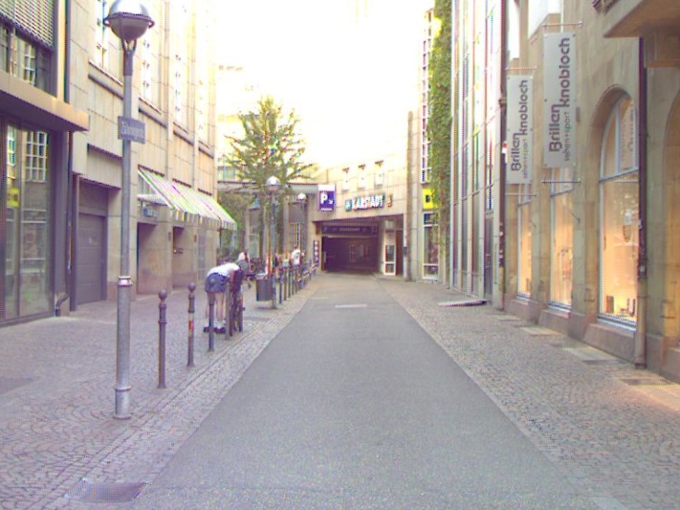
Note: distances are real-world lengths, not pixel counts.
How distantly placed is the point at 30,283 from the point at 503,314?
989cm

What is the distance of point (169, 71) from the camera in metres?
33.8

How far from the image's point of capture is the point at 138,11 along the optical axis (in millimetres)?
8416

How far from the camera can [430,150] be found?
37.9m

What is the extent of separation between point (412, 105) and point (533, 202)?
90.5 ft

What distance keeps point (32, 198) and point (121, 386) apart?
35.1ft

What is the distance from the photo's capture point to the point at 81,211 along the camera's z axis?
24.7 metres

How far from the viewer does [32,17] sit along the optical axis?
17.7 meters

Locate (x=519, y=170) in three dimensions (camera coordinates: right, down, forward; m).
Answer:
(3.62, -1.68, 20.21)

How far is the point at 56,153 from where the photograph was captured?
63.5ft

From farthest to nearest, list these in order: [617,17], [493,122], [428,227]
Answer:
[428,227], [493,122], [617,17]

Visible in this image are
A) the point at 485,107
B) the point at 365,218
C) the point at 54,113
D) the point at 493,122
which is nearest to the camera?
the point at 54,113

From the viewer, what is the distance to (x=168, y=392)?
31.9 feet

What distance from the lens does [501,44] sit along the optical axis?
2402cm

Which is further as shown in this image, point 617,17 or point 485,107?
point 485,107

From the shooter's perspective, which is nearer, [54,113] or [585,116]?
[585,116]

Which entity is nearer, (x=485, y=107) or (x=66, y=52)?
(x=66, y=52)

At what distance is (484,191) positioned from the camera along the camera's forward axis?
26.2 m

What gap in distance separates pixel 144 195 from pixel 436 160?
40.3ft

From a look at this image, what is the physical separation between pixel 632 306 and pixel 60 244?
11.9m

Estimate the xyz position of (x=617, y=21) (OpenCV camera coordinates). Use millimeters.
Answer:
(3099, -2571, 11292)

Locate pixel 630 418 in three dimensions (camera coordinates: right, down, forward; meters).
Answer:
(2.41, 1.32, 8.47)

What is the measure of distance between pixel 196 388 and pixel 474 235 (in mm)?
18521
